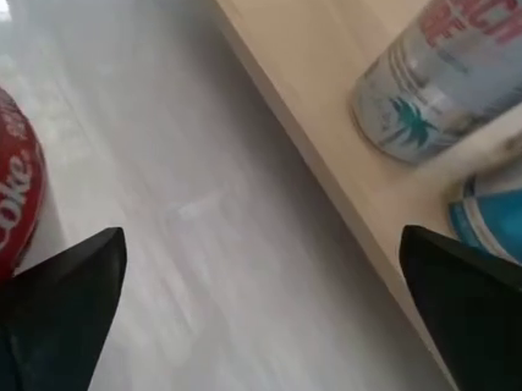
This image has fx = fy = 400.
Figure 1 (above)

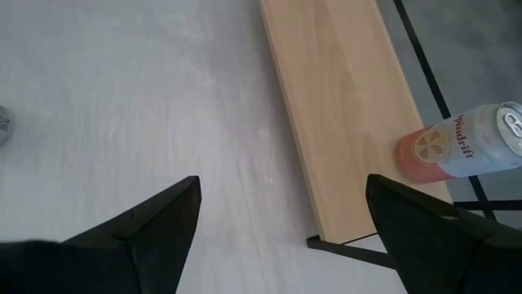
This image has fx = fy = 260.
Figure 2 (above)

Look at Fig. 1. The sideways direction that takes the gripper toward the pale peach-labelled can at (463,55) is right.
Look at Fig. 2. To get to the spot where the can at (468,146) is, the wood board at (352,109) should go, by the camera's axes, 8 cm right, 5 cm down and 10 cm back.
